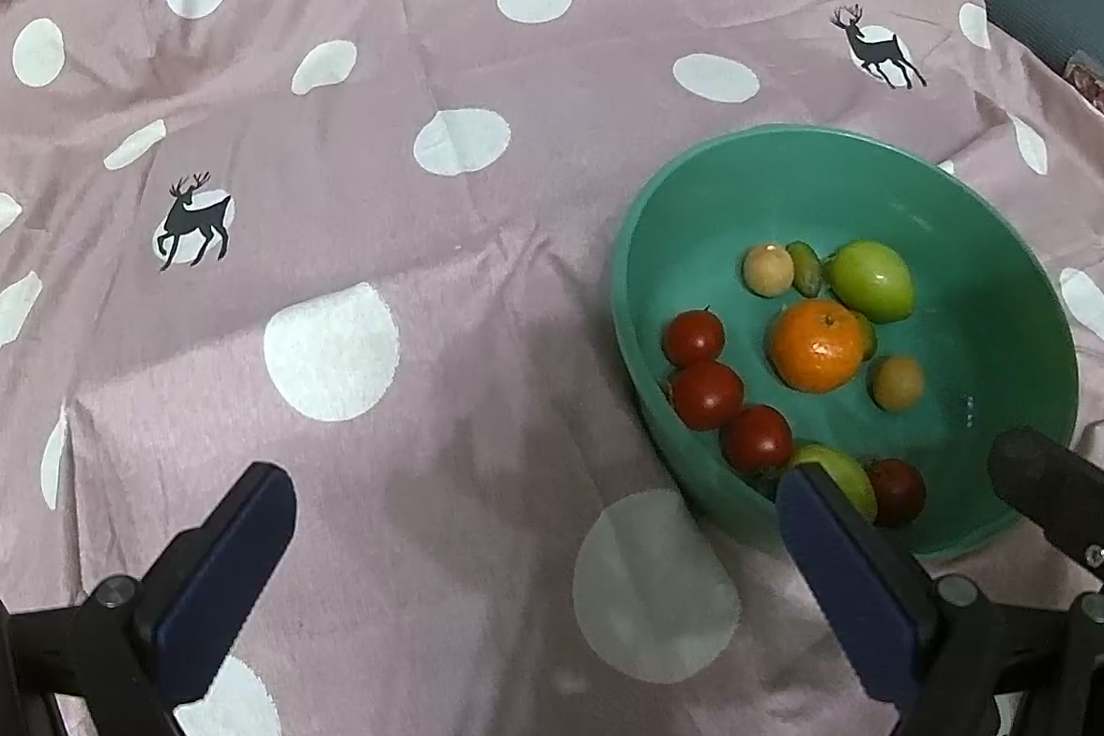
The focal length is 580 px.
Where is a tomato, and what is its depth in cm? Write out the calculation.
Pixel: (705, 391)
Edges: (687, 367), (727, 421)
Size in the image = √((727 − 687)² + (421 − 367)²) = 67 px
Physical size ≈ 2.9 cm
Distance from the camera = focal length × physical size / size in the image = 580 × 2.9 / 67 = 25.1 cm
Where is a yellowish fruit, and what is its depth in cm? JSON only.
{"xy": [767, 264], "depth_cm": 27.4}
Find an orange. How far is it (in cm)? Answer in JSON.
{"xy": [814, 345], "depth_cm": 22.9}
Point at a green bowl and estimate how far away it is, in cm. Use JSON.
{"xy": [991, 340], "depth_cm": 22.2}
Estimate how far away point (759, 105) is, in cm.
38.5
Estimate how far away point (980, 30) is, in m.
0.44
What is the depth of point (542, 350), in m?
0.25
